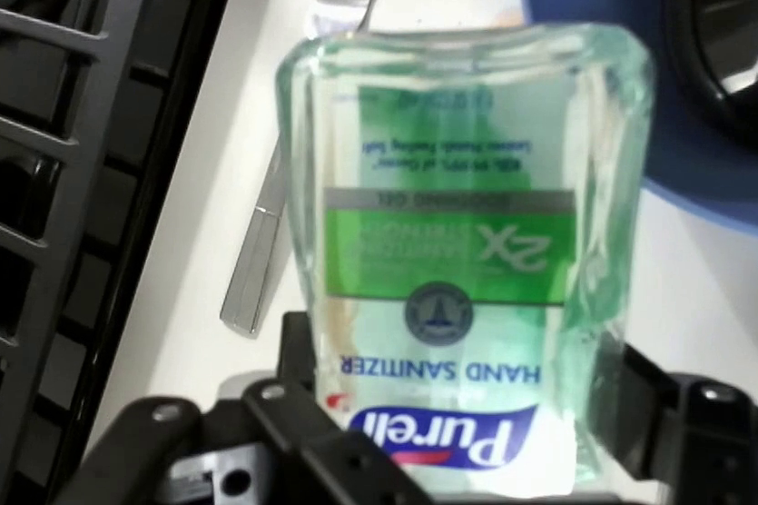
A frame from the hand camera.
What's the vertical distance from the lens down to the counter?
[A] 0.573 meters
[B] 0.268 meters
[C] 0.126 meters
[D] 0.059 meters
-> B
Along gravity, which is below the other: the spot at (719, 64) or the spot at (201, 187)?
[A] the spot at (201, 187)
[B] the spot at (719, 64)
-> A
